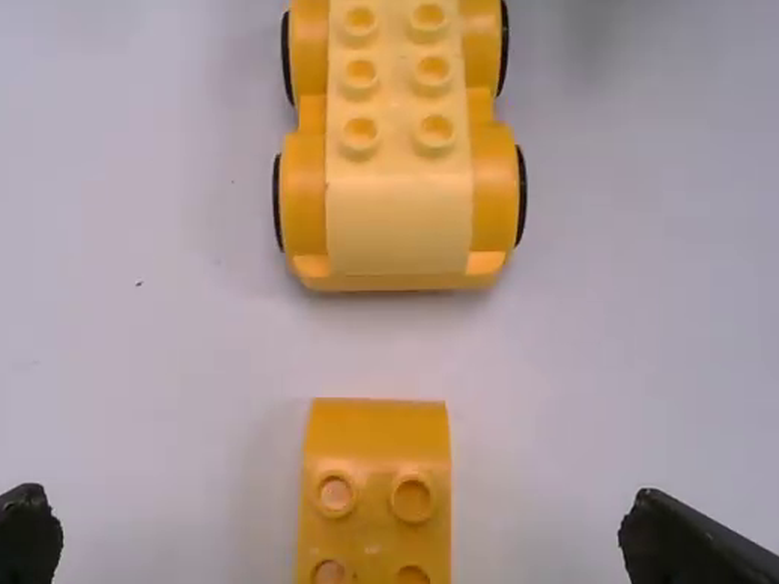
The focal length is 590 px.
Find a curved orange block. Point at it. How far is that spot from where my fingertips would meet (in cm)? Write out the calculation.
Where the fingertips would meet: pixel (337, 519), depth ≈ 9.5 cm
Curved orange block: pixel (375, 529), depth ≈ 11.7 cm
Forward = object depth - fingertip depth = 11.7 - 9.5 = 2.2 cm
Right of the fingertips ≈ 0.8 cm
Down from the fingertips ≈ 1.0 cm
Straight-line distance = sqrt(forward^2 + right^2 + down^2) = sqrt(2.2^2 + 0.8^2 + 1.0^2) = 2.5 cm
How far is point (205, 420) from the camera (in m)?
0.151
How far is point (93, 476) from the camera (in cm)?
14.9
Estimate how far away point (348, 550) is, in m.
0.116
